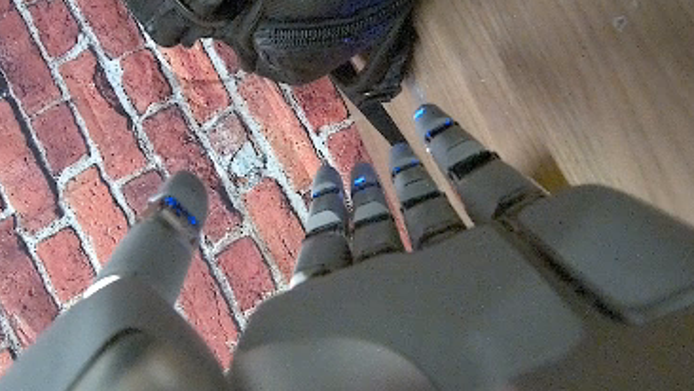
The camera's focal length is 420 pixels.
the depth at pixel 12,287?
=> It's roughly 553 mm from the lens.
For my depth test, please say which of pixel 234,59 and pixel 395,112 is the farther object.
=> Probably pixel 234,59.
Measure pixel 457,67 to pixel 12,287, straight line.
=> Straight line: 629 mm.
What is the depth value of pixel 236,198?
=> That's 594 mm.
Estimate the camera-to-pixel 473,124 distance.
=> Maybe 275 mm.
